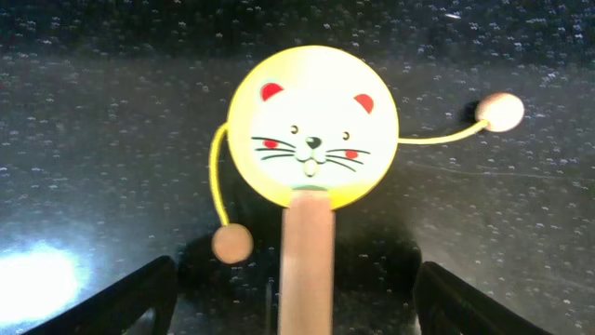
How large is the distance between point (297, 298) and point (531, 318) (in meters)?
0.077

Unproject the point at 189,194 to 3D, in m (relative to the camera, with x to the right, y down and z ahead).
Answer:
(-0.035, 0.008, 0.099)

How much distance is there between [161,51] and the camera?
0.325 ft

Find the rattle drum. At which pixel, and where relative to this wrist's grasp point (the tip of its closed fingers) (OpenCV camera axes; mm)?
(313, 127), offset (5, -43, -11)

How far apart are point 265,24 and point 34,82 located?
0.078 metres

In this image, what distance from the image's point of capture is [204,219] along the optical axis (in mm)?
98

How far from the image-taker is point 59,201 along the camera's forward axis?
3.88 inches

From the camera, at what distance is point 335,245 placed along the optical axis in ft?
0.321

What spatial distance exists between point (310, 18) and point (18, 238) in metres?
0.119

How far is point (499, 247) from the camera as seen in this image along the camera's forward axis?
0.321 feet

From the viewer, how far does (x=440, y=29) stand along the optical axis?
99mm

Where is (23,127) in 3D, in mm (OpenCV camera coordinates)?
(-89, -14, 99)

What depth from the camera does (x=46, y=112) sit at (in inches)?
3.89

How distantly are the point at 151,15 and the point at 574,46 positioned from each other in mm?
139

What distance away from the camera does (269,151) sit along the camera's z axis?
8.9 centimetres
